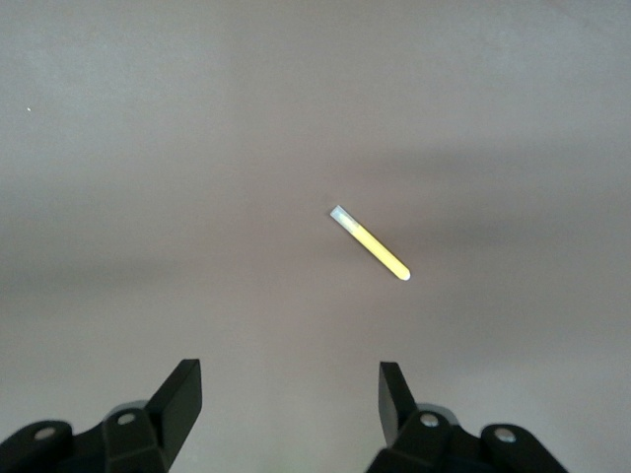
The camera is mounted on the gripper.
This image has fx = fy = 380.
gripper has to go right for the yellow pen at pixel 342,217?
yes
What forward advance puts the fingertips level with the yellow pen at pixel 342,217?
~0.300 m
